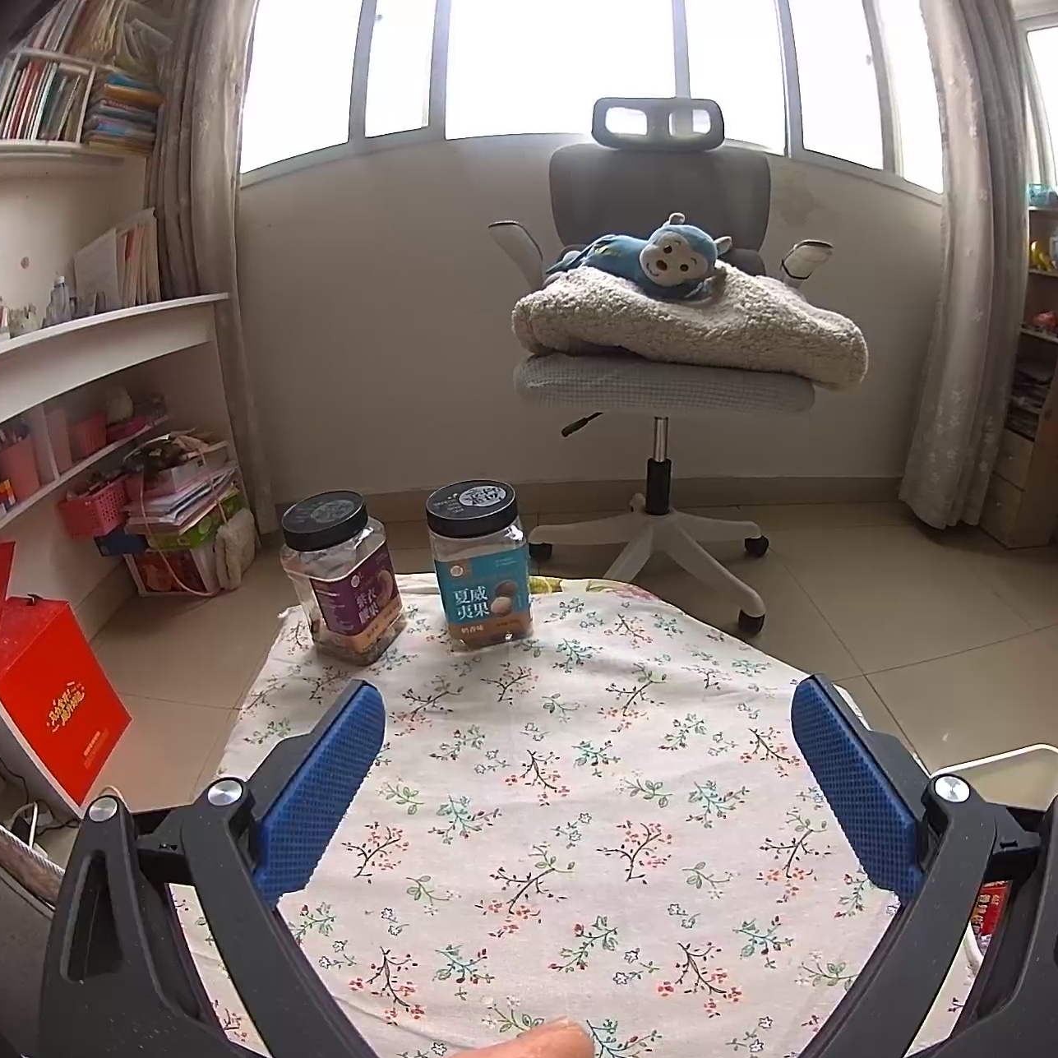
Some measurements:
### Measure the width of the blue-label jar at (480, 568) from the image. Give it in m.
0.09 m

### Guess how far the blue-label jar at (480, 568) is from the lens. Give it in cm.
49 cm

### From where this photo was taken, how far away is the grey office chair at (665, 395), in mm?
701 mm

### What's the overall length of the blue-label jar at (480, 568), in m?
0.18 m

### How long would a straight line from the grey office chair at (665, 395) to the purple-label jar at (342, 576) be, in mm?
493 mm

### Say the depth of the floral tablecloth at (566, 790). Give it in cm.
38 cm

